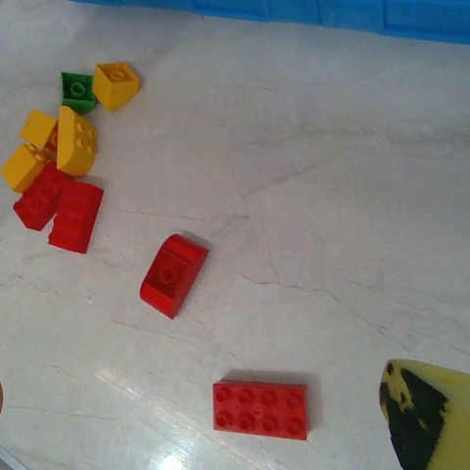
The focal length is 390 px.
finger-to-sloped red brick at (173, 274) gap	0.209 metres.
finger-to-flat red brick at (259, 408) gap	0.194 metres.
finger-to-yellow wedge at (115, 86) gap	0.316 metres.
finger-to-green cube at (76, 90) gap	0.356 metres.
